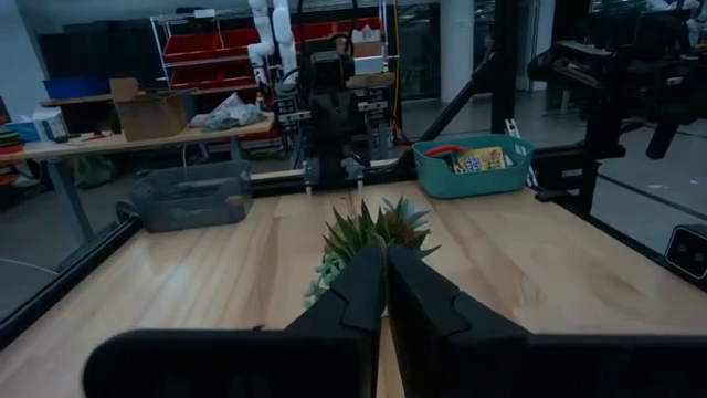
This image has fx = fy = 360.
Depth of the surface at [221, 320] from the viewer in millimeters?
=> About 388 mm
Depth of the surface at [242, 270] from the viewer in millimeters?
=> About 486 mm
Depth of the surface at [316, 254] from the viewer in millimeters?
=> About 506 mm
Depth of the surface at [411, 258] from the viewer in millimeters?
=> About 94 mm
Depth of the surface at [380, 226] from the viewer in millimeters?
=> About 337 mm
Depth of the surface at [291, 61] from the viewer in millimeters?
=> About 2235 mm
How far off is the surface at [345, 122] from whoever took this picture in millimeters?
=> About 547 mm
